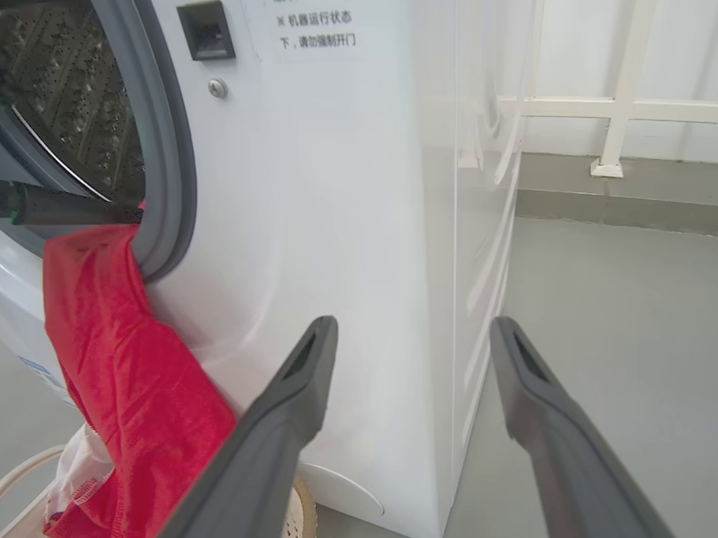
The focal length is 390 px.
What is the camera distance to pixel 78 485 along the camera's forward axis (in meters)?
0.41

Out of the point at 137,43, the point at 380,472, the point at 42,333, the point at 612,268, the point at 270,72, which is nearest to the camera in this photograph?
the point at 270,72

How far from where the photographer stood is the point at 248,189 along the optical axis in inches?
8.31

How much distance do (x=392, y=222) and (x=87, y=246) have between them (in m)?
0.29

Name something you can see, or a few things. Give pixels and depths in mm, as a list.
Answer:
- white railing [630,109]: 771 mm
- machine [340,217]: 173 mm
- hanging cloth [125,376]: 303 mm

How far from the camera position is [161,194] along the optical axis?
243 mm

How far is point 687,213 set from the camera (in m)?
0.77

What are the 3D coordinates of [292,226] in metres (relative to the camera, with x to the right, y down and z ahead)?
(-0.032, -0.020, 0.189)

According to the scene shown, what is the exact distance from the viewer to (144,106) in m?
0.21

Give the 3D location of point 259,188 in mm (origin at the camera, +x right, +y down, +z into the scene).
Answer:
(-52, -42, 207)

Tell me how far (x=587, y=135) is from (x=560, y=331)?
1.929ft

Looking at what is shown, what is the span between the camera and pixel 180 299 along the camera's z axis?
316mm

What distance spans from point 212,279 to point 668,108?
3.147 feet

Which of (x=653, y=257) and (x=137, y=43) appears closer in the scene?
(x=137, y=43)

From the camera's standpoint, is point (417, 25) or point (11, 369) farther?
point (11, 369)

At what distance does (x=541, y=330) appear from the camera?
24.74 inches

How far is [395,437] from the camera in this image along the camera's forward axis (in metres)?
0.27

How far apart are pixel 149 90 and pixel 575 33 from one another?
0.92m
